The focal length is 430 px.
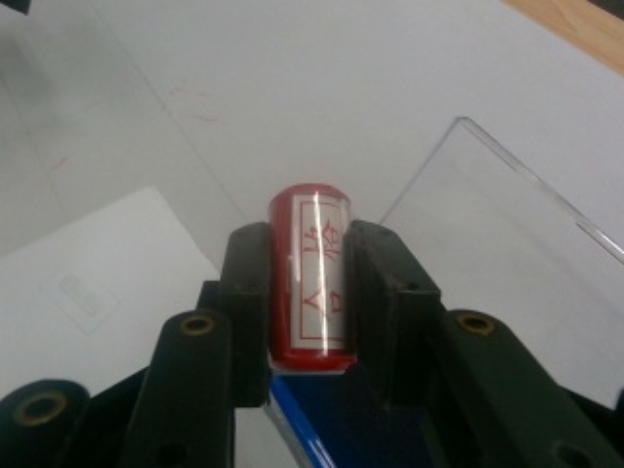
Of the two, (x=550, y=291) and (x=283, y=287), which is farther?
(x=550, y=291)

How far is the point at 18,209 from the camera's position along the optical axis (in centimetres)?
24.5

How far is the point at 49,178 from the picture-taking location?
0.848 feet

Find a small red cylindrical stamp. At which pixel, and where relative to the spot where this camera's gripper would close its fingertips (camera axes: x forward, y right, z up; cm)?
(309, 283), offset (-2.3, 0.1, -0.4)

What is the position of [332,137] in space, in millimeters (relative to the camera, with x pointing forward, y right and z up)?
(291, 13, 66)

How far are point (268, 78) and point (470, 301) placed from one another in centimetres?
20.9

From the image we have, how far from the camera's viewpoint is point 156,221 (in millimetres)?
247

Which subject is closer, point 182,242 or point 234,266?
point 234,266

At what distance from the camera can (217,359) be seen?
6.1cm

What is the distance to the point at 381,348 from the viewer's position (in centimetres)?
7.8

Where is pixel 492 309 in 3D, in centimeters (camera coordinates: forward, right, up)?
(23.5, 9.5, -4.0)

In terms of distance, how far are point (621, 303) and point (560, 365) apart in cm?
5.4

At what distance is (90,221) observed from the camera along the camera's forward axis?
24.4 cm

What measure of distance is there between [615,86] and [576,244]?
0.156 metres

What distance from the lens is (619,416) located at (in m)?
0.063

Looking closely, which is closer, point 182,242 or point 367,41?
point 182,242

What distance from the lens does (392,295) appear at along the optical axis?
7.5 centimetres

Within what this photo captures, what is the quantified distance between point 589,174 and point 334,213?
0.262m
